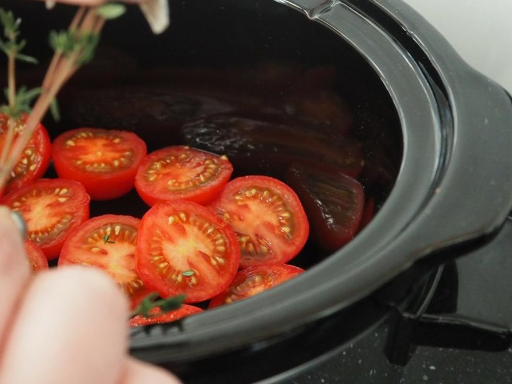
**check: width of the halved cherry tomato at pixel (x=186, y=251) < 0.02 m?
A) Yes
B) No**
B)

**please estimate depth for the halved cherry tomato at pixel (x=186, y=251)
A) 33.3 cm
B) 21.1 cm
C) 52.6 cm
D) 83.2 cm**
A)

